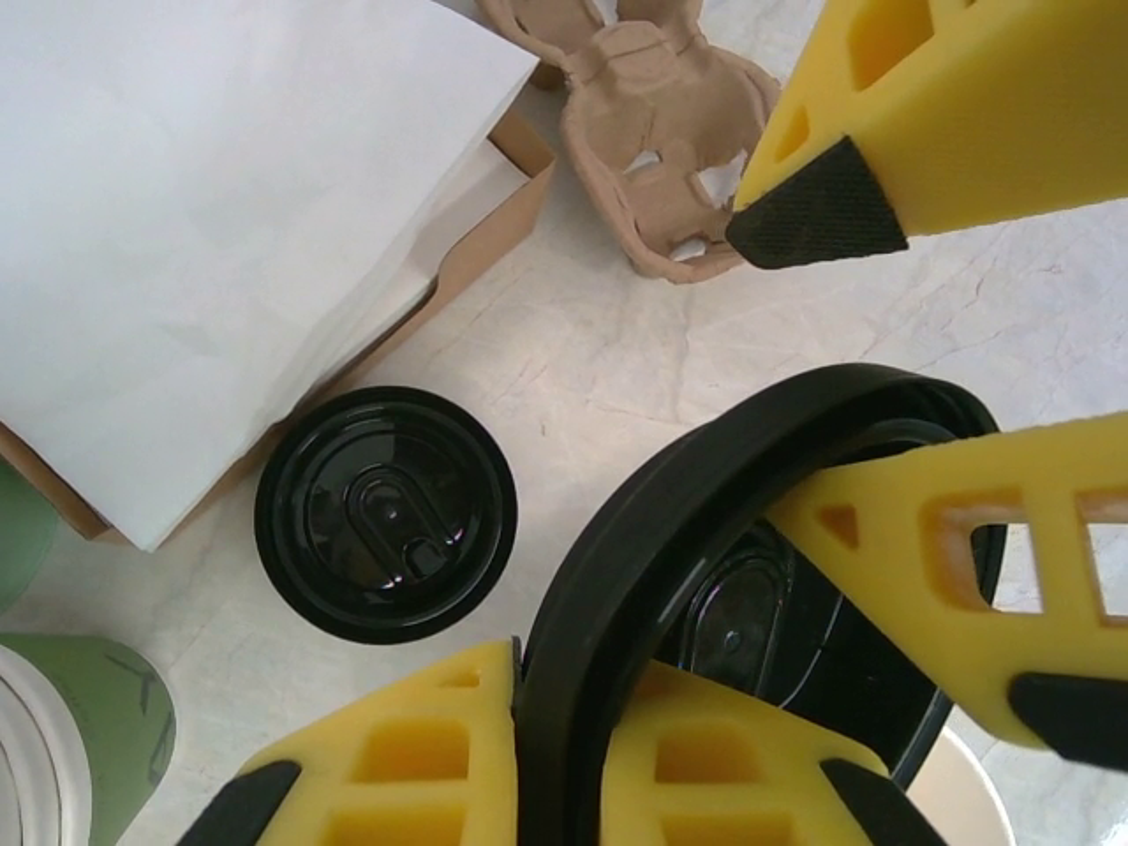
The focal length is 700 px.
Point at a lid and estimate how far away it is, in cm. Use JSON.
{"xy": [385, 506], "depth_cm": 25.8}
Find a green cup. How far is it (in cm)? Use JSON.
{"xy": [118, 704], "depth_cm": 19.3}
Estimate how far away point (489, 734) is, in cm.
6.8
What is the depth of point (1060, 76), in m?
0.068
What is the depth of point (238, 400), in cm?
21.7
